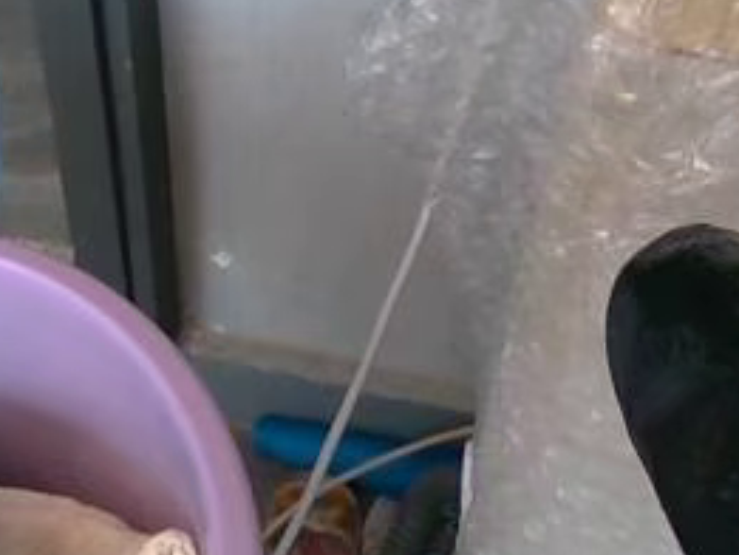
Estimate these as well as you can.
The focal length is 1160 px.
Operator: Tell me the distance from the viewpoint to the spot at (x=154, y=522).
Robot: Measured from the camera, the spot at (x=154, y=522) is 15.1 inches away.
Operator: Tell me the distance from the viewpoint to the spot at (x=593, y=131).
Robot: Measured from the camera, the spot at (x=593, y=131) is 8.3 inches away.
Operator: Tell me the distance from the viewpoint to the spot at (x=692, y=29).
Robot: Measured from the camera, the spot at (x=692, y=29) is 7.4 inches away.
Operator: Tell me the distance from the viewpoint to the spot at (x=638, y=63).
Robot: Measured from the camera, the spot at (x=638, y=63) is 7.8 inches away.
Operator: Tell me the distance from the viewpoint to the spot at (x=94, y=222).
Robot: Measured from the camera, the spot at (x=94, y=222) is 35.8 inches away.
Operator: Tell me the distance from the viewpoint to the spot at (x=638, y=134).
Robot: Measured from the camera, the spot at (x=638, y=134) is 8.0 inches away.
